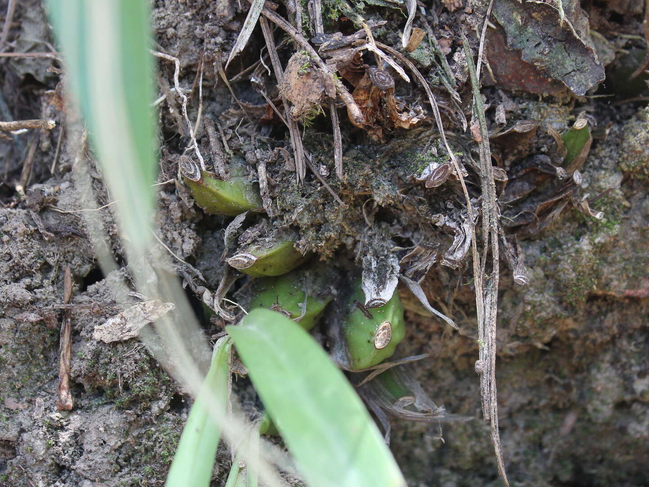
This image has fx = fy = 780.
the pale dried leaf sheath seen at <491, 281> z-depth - 326 mm
